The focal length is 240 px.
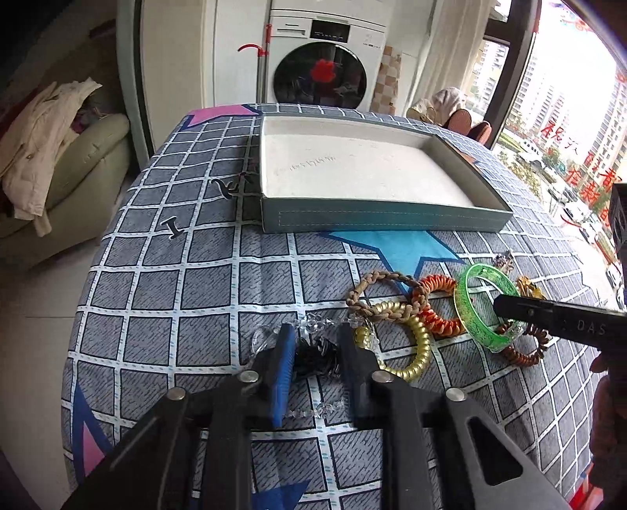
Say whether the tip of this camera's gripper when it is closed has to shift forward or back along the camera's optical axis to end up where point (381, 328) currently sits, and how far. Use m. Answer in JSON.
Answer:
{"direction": "forward", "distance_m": 0.021}

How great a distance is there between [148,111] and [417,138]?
1026 mm

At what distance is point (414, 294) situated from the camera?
0.162 meters

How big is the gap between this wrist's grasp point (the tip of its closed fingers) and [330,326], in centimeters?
1.5

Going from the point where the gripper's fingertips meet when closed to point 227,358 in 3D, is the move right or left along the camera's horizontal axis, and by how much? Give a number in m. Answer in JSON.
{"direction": "left", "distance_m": 0.052}

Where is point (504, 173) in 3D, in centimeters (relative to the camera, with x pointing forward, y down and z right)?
(41.2, -22.4, 44.6)

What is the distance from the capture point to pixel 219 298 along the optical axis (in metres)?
0.151

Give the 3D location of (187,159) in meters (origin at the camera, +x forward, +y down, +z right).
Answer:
(0.259, -0.141, -0.166)

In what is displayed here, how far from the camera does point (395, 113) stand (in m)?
1.245

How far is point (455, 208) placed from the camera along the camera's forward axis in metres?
0.195

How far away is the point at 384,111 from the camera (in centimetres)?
121.0

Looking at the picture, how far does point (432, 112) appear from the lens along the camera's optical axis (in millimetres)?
838

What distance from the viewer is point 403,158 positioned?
310 millimetres

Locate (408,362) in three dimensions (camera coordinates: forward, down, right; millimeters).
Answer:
(139, 60, 59)

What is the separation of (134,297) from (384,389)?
0.172 metres

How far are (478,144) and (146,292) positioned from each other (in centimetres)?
76.7

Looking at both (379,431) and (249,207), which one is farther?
(249,207)

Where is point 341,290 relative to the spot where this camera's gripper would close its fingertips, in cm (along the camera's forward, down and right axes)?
(3.6, -2.0, 1.7)

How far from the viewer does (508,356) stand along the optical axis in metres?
0.141

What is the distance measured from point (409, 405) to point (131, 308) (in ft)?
0.588

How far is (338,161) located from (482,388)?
27.3cm

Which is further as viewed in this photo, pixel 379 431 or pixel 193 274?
pixel 193 274

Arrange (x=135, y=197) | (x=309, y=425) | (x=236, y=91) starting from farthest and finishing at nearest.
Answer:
(x=236, y=91), (x=135, y=197), (x=309, y=425)

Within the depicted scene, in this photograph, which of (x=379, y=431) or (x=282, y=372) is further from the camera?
(x=379, y=431)

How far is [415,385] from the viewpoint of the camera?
130 millimetres

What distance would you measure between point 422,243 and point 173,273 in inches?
8.34

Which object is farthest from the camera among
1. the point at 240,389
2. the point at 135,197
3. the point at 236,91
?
the point at 236,91
